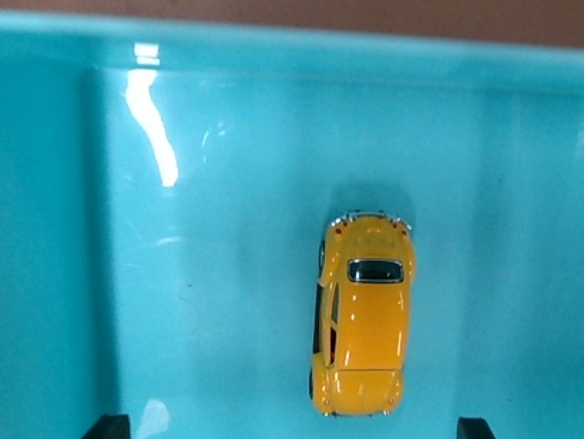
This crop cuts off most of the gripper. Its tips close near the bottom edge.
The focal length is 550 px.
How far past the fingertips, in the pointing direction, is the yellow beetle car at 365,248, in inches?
roughly 3.6 in
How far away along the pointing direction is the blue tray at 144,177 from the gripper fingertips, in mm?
roughly 100 mm
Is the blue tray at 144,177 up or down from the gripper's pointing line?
up
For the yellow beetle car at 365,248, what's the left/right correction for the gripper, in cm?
right: 2.6 cm
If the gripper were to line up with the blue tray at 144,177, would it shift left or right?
left
